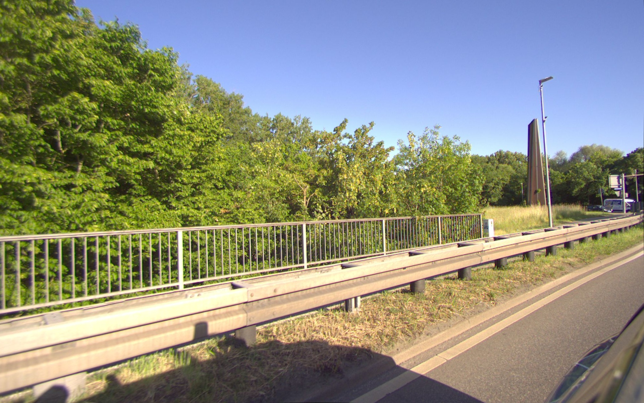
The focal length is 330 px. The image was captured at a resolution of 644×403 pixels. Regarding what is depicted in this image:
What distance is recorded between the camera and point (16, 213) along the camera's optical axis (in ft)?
18.7

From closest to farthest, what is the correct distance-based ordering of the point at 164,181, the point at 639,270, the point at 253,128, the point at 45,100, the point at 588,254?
the point at 45,100
the point at 639,270
the point at 588,254
the point at 164,181
the point at 253,128

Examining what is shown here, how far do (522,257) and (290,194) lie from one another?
10.1 metres

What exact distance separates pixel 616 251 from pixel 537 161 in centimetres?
4102

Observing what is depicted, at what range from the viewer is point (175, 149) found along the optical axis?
850cm

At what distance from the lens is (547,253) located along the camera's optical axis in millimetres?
8042

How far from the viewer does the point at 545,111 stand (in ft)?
63.0

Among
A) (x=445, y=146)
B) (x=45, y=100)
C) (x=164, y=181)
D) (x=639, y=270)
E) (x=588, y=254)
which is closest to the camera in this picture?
(x=45, y=100)

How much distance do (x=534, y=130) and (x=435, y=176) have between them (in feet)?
139

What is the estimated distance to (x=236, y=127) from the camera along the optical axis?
71.8 metres

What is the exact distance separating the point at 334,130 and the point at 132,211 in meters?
9.91

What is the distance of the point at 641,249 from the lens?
9741 millimetres

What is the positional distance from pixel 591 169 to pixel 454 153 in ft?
283

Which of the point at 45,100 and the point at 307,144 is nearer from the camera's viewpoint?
the point at 45,100

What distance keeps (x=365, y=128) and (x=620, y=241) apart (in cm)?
994

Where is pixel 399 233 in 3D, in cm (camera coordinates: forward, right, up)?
(1080, 266, -113)

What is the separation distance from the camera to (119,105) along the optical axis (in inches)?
315

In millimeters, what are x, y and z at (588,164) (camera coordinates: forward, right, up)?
(76164, 62004, 7273)

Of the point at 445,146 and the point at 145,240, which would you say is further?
the point at 445,146

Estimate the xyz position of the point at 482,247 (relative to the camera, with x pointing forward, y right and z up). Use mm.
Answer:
(5095, 2529, -730)

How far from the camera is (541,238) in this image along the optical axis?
22.3 ft

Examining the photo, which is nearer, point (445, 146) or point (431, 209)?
point (431, 209)

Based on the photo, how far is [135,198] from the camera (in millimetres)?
8165
